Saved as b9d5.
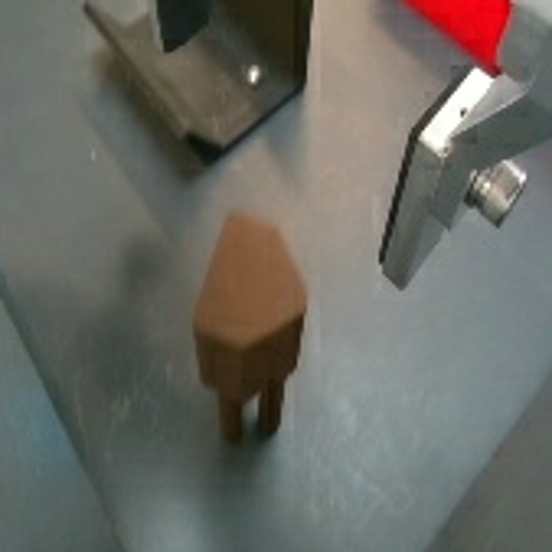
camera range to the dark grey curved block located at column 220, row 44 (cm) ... 36.8
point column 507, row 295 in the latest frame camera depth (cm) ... 30.4
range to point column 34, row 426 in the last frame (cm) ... 23.9
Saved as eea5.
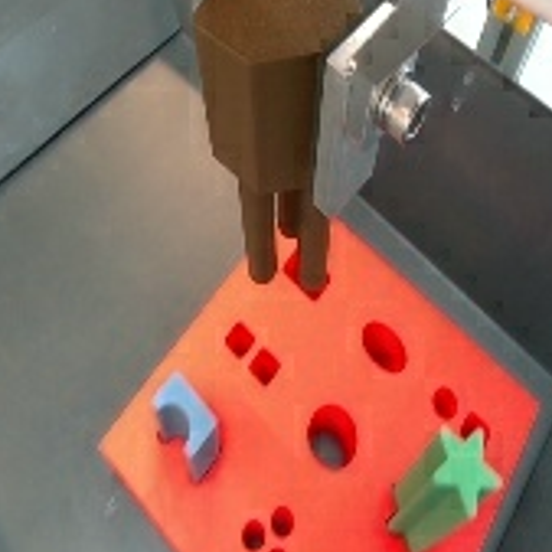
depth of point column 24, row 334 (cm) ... 44.0
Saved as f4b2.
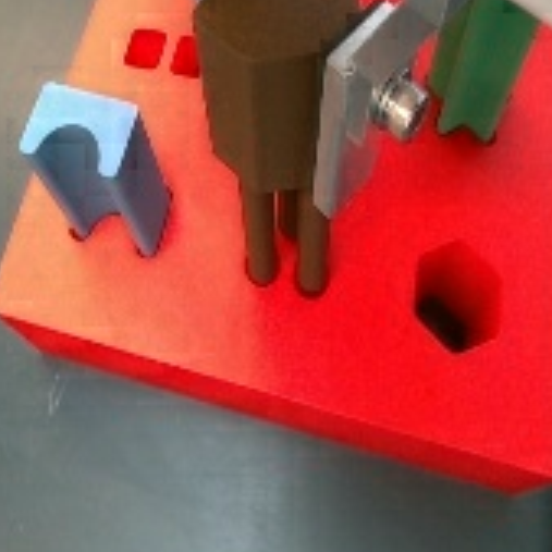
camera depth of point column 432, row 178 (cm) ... 21.7
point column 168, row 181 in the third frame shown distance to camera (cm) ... 22.3
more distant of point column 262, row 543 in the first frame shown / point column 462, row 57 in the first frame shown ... point column 462, row 57 in the first frame shown
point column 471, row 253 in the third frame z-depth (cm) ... 20.9
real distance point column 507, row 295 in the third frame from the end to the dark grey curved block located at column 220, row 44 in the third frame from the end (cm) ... 23.3
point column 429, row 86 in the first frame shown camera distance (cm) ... 36.9
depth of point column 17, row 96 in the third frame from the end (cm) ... 34.9
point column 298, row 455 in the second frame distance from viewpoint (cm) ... 36.8
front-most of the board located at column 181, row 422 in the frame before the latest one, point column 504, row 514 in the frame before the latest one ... board located at column 181, row 422 in the frame before the latest one
